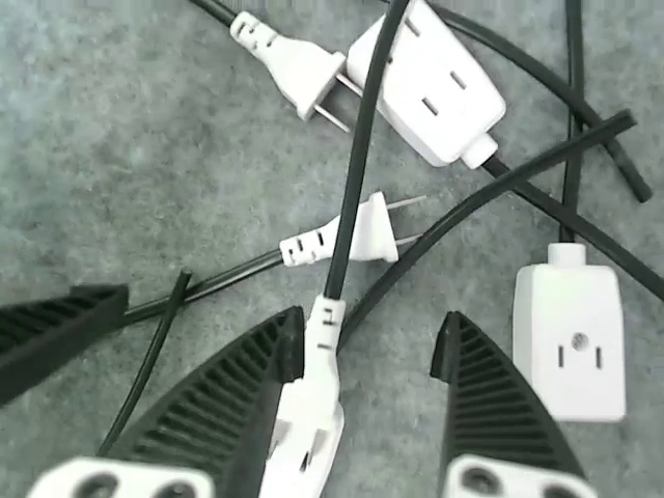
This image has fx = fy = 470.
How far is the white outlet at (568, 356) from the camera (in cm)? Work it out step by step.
Actual size ≈ 5.7 cm
Edges: (565, 243), (571, 421)
Apparent size = √((571 - 565)² + (421 - 243)²) = 178 px
Distance = focal length · actual size / apparent size = 470 · 5.7 / 178 = 15.1 cm
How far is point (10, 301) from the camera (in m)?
0.170
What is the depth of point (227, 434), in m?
0.085
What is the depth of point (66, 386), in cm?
17.2
